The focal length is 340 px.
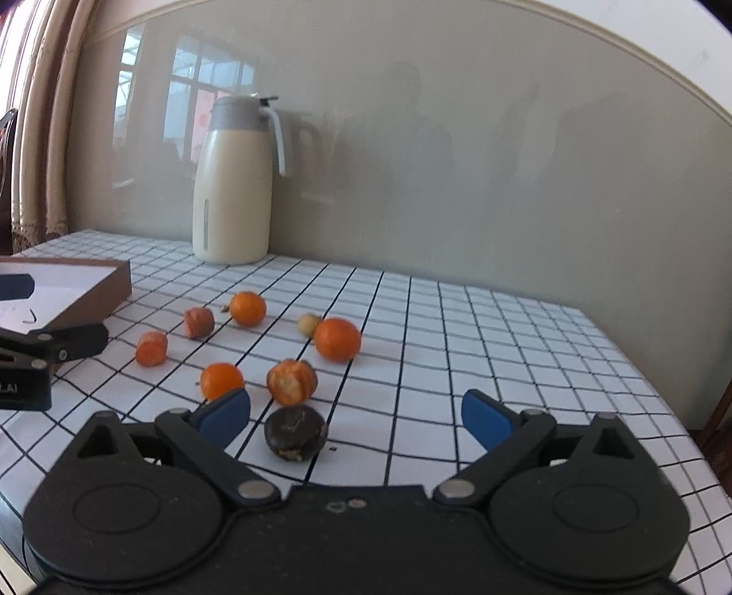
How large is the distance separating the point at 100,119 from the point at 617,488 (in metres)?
1.004

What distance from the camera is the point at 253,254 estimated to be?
1.746 ft

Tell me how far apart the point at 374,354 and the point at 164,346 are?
0.655 ft

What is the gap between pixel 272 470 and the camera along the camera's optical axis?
0.622 feet

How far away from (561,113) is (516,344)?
41.4 centimetres

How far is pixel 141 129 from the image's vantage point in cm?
56.3

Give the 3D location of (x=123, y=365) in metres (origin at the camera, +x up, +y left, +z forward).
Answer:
(-0.048, 0.211, 0.251)

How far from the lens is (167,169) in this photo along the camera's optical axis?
589 mm

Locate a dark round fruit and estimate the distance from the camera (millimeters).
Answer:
(295, 433), 195 millimeters

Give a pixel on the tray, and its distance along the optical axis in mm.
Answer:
(105, 284), 307 mm

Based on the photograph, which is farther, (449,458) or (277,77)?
(277,77)

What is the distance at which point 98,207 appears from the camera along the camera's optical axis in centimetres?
64.6

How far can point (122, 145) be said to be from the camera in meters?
0.581

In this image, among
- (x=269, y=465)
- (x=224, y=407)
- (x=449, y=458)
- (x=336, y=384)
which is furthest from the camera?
(x=336, y=384)

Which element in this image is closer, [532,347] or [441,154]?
[532,347]

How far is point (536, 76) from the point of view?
1.380 feet

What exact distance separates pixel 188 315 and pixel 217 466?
0.279 meters

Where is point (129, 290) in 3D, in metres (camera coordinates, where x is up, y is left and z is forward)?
(0.027, 0.297, 0.370)

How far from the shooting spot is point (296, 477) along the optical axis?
0.618 feet
